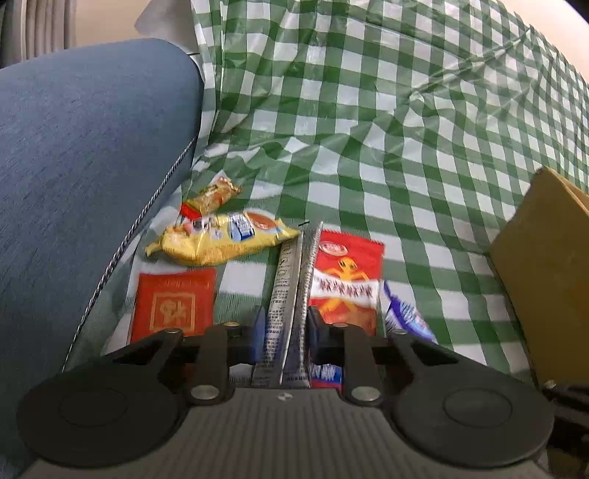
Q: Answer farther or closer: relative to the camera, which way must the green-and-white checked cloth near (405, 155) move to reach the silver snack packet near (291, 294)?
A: closer
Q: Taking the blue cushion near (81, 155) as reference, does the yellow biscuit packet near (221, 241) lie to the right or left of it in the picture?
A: right
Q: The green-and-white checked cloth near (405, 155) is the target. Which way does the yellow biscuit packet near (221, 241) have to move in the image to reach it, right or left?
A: right
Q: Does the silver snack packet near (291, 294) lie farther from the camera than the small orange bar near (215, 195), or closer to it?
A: closer
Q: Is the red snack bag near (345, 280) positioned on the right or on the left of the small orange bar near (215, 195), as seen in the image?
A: right
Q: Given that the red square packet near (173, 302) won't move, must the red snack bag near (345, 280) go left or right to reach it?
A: left
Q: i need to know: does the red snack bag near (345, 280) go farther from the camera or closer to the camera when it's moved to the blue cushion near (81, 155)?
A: closer
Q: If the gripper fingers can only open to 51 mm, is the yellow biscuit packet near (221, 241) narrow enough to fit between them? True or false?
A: true
